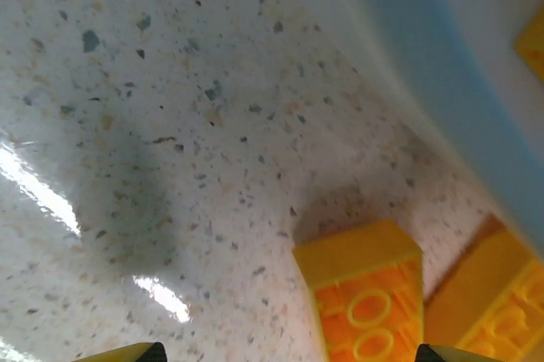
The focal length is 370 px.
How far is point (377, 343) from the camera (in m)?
0.113
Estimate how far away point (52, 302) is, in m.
0.104
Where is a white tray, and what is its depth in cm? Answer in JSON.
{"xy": [476, 105], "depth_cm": 10.1}
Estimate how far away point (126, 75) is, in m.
0.082
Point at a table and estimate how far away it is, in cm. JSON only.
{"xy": [124, 142], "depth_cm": 8.8}
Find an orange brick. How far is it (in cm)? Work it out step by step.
Location: (367, 329)
Edges: (319, 333), (422, 305)
Span in the image = sqrt((422 - 319)^2 + (333 - 305)^2) = 107 px
Actual span ≈ 3.2 cm
Depth = focal length * actual span / span in the image = 370 * 3.2 / 107 = 11.1 cm
